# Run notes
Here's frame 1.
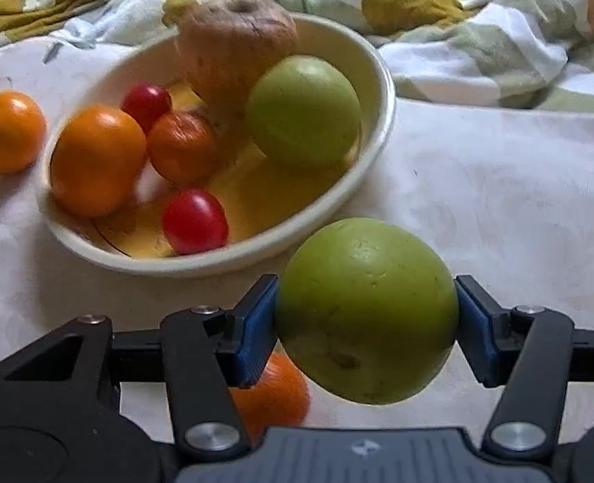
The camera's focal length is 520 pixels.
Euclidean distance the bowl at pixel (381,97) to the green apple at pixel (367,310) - 16.0 centimeters
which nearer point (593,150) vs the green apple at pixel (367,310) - the green apple at pixel (367,310)
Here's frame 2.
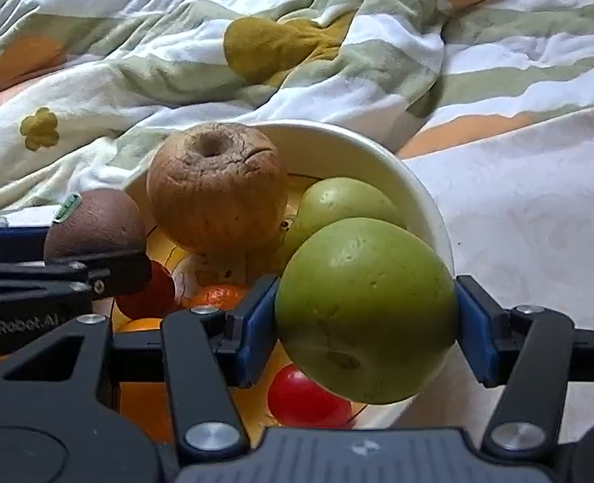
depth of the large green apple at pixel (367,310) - 11.3 centimeters
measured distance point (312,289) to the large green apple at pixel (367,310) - 1.4 centimeters
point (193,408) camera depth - 7.0 centimeters
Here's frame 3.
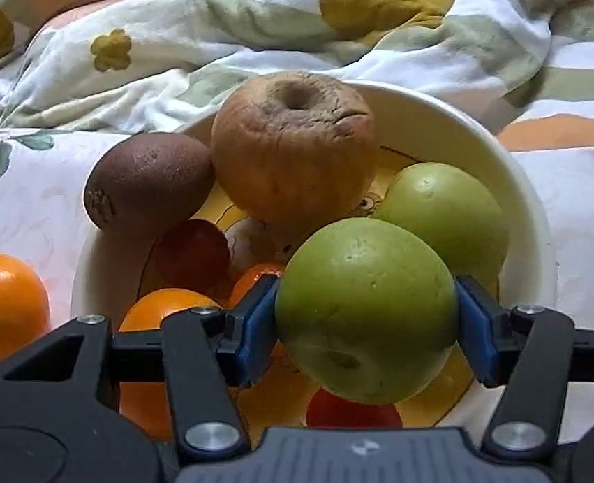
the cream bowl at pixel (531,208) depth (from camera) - 18.6 centimeters
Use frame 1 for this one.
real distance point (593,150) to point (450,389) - 15.8 centimeters
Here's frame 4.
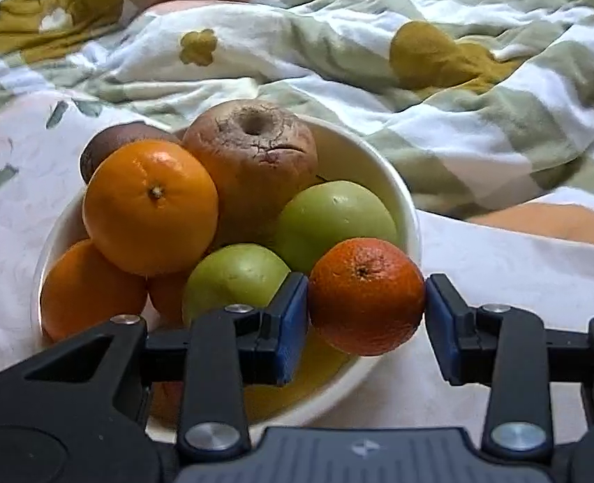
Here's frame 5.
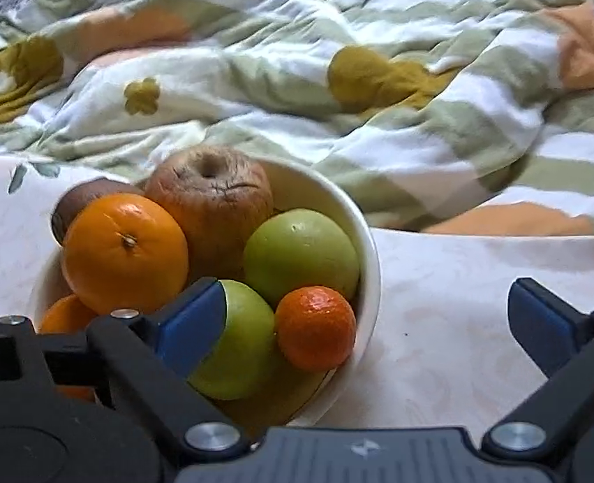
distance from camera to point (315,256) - 23.3 centimeters
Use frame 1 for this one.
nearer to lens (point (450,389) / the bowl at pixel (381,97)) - point (450,389)
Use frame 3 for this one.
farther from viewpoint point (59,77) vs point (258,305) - point (59,77)
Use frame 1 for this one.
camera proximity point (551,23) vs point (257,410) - point (257,410)
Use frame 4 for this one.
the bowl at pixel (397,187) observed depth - 24.6 centimeters
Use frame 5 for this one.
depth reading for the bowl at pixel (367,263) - 24.5 centimeters
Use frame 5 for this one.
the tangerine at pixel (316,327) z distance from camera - 20.7 centimeters
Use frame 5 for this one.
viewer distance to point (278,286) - 23.2 centimeters
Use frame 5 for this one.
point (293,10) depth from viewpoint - 81.3 centimeters
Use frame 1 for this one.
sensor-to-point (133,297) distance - 24.2 centimeters
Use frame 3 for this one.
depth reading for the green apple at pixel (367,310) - 11.3 centimeters
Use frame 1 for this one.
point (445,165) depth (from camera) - 25.5 centimeters
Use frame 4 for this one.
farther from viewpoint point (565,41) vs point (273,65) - point (273,65)
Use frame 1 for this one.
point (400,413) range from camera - 18.7 centimeters
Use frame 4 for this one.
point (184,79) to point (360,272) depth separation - 60.3 centimeters
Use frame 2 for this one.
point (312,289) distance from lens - 11.9 centimeters
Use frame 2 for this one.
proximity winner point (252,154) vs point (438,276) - point (438,276)
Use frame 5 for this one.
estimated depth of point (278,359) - 21.8 centimeters
